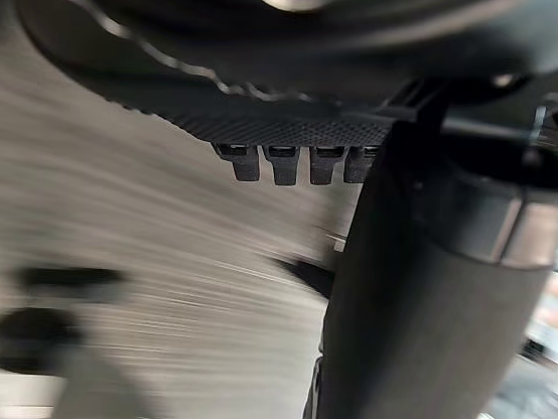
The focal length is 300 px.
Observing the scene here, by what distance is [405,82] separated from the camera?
0.050 m

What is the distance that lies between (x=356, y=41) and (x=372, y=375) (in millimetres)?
63

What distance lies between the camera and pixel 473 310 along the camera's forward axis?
1.92 inches

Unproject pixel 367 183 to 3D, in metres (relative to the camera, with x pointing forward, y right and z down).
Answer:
(0.065, 0.019, -0.006)

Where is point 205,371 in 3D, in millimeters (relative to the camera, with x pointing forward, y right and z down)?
(859, -204, 457)

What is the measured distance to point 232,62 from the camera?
5.0 centimetres

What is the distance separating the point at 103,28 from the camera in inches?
1.89

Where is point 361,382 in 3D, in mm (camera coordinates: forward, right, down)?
(64, 18, 38)

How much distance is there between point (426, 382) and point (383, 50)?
0.061m

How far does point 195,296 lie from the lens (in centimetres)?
80.9

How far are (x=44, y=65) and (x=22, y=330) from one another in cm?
51.2

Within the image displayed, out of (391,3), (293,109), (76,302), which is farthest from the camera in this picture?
(76,302)

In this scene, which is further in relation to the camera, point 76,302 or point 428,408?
point 76,302

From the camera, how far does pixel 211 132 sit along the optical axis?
8.6 centimetres

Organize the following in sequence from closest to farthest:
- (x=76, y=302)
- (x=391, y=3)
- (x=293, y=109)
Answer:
(x=391, y=3) < (x=293, y=109) < (x=76, y=302)

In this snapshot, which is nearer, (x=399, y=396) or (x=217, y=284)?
(x=399, y=396)

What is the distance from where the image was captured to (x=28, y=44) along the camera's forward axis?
0.573 metres

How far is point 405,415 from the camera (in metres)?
0.060

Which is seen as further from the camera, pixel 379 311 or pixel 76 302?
pixel 76 302

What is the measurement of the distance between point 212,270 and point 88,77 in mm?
798

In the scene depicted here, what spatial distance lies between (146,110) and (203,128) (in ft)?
0.067

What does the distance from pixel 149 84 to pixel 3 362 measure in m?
0.843

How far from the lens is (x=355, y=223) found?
0.226 ft
